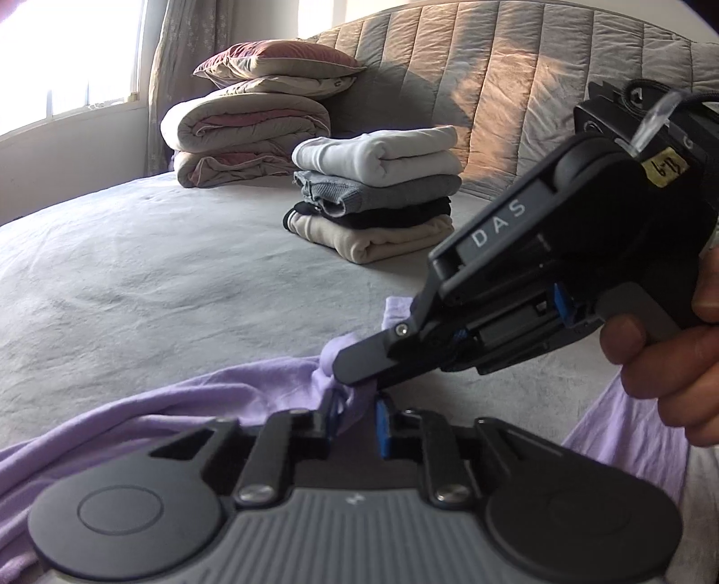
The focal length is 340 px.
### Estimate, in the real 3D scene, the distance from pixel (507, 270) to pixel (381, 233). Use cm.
31.8 cm

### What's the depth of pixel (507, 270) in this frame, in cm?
9.9 cm

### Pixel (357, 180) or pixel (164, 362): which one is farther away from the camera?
pixel (357, 180)

